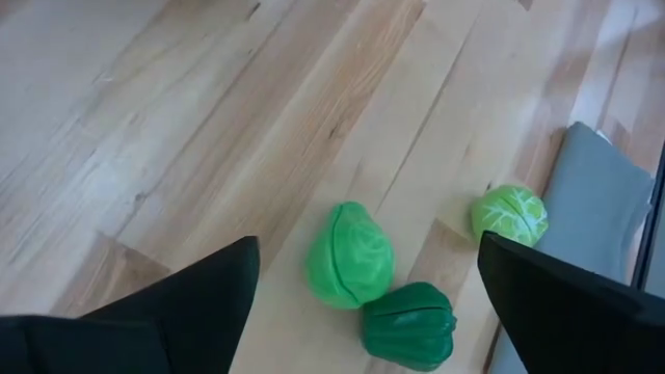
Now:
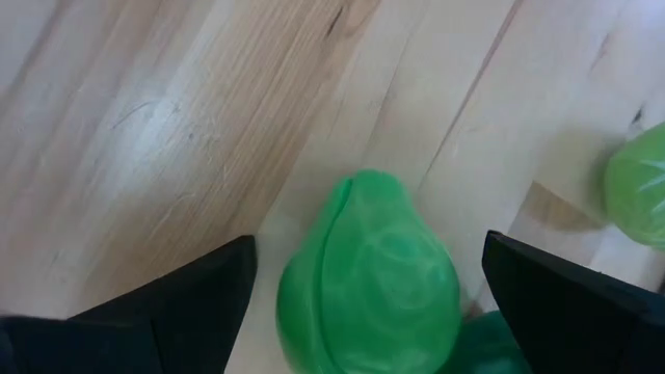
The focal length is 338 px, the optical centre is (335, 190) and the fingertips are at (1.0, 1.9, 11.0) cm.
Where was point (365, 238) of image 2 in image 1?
[352, 225]
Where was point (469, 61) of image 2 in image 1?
[399, 151]
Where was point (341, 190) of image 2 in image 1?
[337, 208]
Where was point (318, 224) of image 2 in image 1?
[325, 224]
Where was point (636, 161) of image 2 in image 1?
[481, 206]
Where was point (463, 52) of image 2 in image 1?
[397, 147]
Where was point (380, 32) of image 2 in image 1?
[355, 136]
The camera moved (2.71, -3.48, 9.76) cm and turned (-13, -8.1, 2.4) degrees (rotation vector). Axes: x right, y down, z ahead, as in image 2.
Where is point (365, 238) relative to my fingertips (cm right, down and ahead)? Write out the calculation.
Match in image 1: (352, 225)
Lens distortion: small
Without the rotation = (352, 225) rotated by (13, 8.1, -2.4) degrees = (401, 146)
Parallax in y = 146 - 238 = -92 px
Pixels from centre = 146 - 190 = -44 px
Depth = (focal length × move down - pixels from centre × move ahead) / parallax = (338 × (-3.48) - (-44) × 9.76) / (-92) = (-1176.24 - (-429.44)) / (-92) = -746.8 / (-92) = 8.1 cm
Right of the camera = (x - centre x) × depth / focal length = (365 - 335) × 8.1 / 338 = 0.7 cm
Down from the camera = (y - centre y) × depth / focal length = (238 - 190) × 8.1 / 338 = 1.2 cm
From the fingertips = (right, down, depth) - fingertips = (0.7, 1.2, 8.1) - (1.0, 1.9, 11.0) = (-0.3, -0.7, -2.9) cm
If I closed now, would that point be between the fingertips? maybe
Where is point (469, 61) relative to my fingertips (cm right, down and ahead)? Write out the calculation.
Match in image 1: (399, 151)
Lens distortion: small
Without the rotation = (399, 151) rotated by (13, 8.1, -2.4) degrees = (452, 62)
Parallax in x = 452 - 469 = -17 px
Pixels from centre = 452 - 335 = 117 px
Depth = (focal length × move right - pixels from centre × move ahead) / parallax = (338 × 2.71 - 117 × 9.76) / (-17) = (915.98 - 1141.92) / (-17) = -225.94 / (-17) = 13.3 cm
Right of the camera = (x - centre x) × depth / focal length = (469 - 335) × 13.3 / 338 = 5.3 cm
Down from the camera = (y - centre y) × depth / focal length = (61 - 190) × 13.3 / 338 = -5.1 cm
From the fingertips = (right, down, depth) - fingertips = (5.3, -5.1, 13.3) - (1.0, 1.9, 11.0) = (4.3, -7.0, 2.3) cm
If I closed now, would that point be between the fingertips? no
